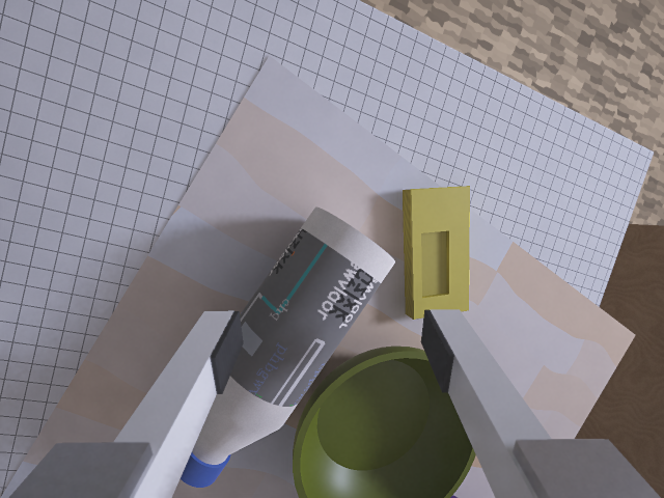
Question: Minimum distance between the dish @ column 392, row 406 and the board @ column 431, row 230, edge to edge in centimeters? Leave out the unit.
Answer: 2.0

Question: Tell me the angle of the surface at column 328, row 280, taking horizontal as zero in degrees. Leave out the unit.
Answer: 14

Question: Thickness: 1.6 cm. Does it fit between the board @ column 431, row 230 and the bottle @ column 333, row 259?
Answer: Yes

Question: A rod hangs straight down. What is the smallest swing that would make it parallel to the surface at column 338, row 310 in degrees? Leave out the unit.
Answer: 75

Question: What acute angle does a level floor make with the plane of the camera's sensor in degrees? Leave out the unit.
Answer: 16

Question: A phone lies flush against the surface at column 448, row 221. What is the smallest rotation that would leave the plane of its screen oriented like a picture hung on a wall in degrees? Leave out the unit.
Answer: 90

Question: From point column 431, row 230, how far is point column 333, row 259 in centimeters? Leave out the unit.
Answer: 9.3

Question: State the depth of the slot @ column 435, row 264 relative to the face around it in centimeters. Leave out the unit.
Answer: 0.4

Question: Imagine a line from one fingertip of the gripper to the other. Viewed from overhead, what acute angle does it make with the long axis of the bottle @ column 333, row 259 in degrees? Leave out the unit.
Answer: 54

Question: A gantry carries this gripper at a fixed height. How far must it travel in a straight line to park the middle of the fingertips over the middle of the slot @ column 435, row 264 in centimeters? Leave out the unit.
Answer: 9.2

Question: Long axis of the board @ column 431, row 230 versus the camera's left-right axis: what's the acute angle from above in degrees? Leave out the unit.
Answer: 86

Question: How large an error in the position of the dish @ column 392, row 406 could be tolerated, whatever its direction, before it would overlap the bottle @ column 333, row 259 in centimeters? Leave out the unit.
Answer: 0.7

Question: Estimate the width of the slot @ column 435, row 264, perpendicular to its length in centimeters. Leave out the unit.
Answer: 2.2

